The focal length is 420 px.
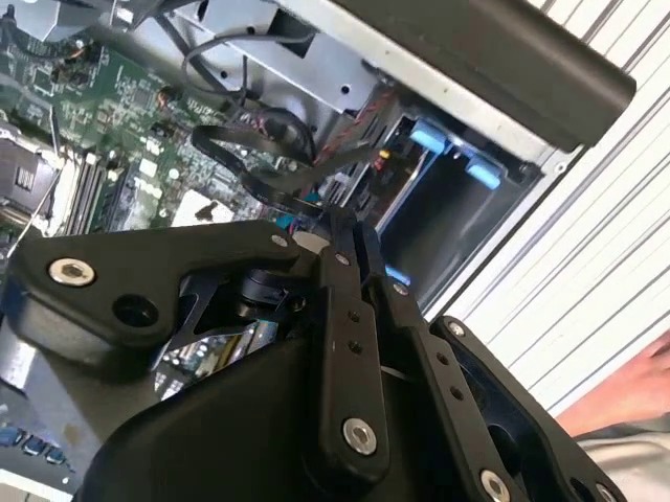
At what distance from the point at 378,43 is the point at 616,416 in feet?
2.051

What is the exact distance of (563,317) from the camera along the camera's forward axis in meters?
0.399

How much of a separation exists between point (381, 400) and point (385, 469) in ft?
0.045

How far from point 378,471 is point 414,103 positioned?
0.165 meters

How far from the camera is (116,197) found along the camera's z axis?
36.7 cm

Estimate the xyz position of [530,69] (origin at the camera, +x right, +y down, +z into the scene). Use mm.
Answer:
(78, -71, 163)

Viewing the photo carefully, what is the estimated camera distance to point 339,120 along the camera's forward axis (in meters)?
0.335

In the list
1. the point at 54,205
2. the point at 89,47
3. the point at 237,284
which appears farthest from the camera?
the point at 54,205

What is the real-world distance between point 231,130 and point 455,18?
211mm

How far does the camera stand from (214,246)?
0.315ft

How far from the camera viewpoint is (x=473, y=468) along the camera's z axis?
0.067 metres

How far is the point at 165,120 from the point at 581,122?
0.977 feet

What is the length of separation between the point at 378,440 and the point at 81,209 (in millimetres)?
381

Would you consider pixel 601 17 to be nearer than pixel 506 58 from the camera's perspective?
No

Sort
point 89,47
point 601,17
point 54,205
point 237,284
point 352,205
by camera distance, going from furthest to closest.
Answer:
point 54,205 > point 89,47 > point 601,17 > point 352,205 > point 237,284

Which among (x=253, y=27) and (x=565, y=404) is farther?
(x=565, y=404)

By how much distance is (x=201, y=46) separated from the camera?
0.235m

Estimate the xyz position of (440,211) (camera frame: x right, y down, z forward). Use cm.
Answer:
(7.3, -2.6, 28.4)

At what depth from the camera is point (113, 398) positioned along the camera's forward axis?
0.215 ft

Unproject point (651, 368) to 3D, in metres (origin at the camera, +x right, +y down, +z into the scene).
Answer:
(0.409, 0.154, 0.527)

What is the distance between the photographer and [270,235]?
11.3 centimetres

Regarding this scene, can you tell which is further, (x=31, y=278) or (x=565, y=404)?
(x=565, y=404)

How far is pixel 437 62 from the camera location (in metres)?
0.165
